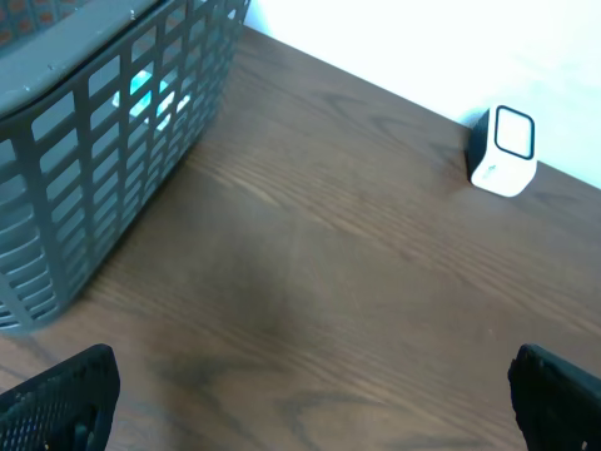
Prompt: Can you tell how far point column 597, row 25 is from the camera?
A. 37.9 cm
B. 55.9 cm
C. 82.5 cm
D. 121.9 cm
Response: B. 55.9 cm

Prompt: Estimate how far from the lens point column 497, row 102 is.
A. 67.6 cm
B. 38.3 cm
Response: A. 67.6 cm

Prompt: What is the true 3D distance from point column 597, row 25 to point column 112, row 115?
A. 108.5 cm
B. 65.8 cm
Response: B. 65.8 cm

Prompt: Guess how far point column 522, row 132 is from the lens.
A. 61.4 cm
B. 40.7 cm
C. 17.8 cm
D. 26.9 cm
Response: A. 61.4 cm

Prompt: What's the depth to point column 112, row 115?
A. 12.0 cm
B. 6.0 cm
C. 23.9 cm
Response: C. 23.9 cm

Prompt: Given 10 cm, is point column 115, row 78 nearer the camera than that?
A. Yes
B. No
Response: B. No

